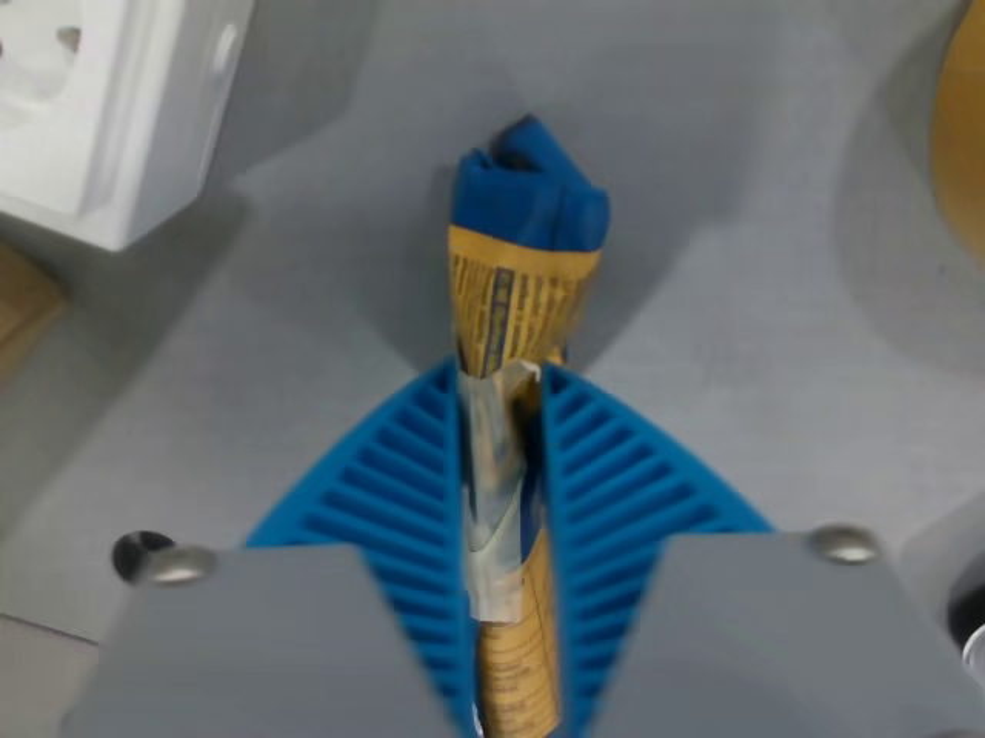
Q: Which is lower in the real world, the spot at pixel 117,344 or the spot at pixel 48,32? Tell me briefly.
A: The one that's lower is the spot at pixel 117,344.
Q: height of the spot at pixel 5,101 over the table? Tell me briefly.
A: The spot at pixel 5,101 is 1.6 inches above the table.
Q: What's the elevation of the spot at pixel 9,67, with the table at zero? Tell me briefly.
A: Relative to the table, the height of the spot at pixel 9,67 is 1.4 inches.
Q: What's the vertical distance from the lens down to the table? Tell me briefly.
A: The lens's height over the table is 7.4 inches.
